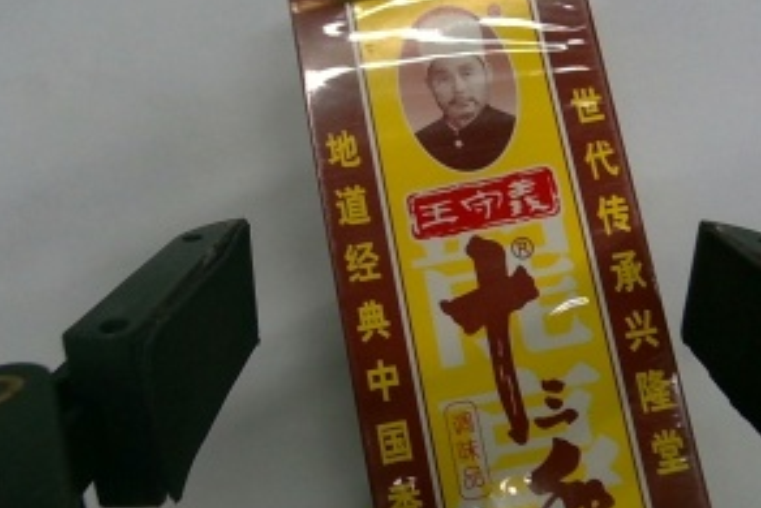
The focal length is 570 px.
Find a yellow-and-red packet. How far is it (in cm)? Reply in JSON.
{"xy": [525, 423], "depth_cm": 10.2}
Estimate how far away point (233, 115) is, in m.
0.14
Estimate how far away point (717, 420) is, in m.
0.13
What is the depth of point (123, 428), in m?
0.06
